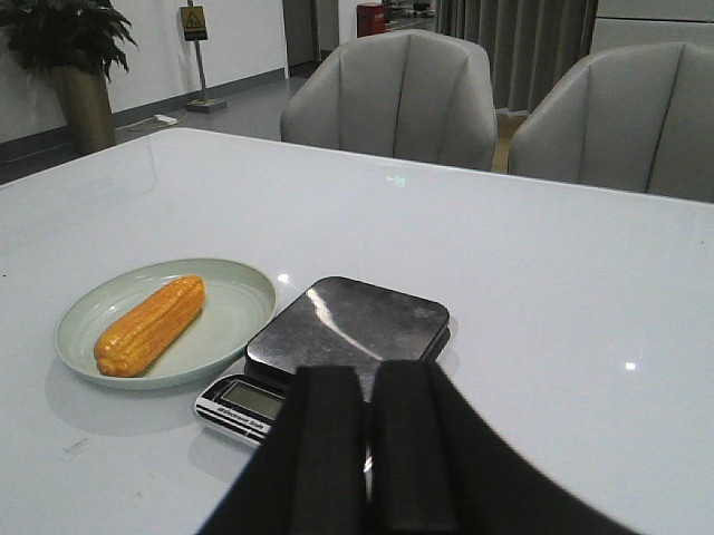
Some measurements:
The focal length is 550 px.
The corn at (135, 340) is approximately 4.5 centimetres in width.
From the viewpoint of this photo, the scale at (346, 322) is 47.0 centimetres away.
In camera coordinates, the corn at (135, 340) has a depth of 45.5 centimetres.
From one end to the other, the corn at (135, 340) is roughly 12.6 centimetres.
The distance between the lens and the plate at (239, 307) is 55.2 centimetres.
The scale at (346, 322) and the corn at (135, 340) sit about 17.5 centimetres from each other.
